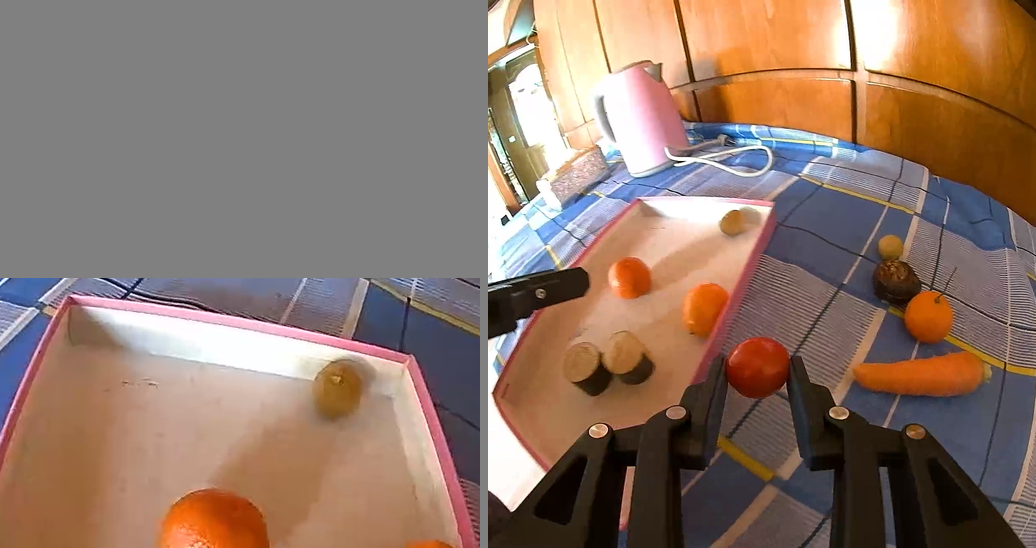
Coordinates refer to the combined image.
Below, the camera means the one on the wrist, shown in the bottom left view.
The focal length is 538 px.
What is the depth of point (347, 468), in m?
0.254
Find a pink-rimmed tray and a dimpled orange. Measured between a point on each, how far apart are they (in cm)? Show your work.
Pink-rimmed tray: at (439, 458), depth: about 23.9 cm
Dimpled orange: at (213, 543), depth: about 17.7 cm
Difference in the image plane: about 10.4 cm
Depth difference = 23.9 - 17.7 = 6.2 cm
Total distance = sqrt(difference in the image plane^2 + depth difference^2) = sqrt(10.4^2 + 6.2^2) = 12.1 cm
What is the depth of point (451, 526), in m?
0.219
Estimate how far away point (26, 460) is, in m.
0.205
